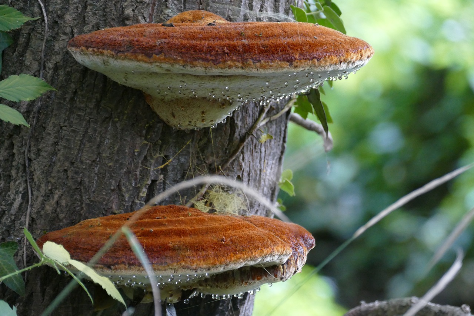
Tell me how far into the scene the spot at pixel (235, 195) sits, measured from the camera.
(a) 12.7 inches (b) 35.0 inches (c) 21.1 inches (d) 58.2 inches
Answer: c
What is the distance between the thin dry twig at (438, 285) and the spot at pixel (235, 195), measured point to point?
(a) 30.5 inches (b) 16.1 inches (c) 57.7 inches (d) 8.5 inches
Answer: d
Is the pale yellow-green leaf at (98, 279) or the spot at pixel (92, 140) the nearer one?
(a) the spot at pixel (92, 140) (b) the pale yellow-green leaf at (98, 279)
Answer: b
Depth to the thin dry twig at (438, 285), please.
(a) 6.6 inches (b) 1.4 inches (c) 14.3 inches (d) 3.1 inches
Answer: c
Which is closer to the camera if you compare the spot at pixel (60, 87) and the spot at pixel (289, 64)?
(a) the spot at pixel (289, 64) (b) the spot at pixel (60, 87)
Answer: a
